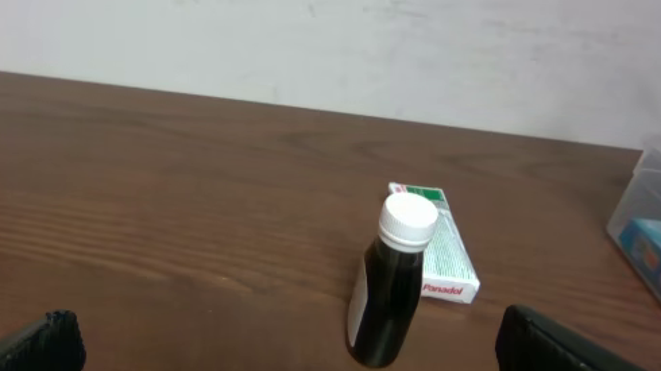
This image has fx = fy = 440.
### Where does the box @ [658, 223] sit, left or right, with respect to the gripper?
right

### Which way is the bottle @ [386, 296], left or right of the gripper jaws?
right

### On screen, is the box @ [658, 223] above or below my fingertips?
above

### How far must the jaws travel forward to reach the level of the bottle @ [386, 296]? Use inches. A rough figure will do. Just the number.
5

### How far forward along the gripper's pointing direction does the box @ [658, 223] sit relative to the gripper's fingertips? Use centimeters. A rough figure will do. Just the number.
24

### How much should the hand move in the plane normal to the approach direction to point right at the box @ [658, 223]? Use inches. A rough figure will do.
right: 13, down: 5

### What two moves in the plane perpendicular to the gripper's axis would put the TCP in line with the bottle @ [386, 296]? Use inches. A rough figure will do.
right: 2, down: 4

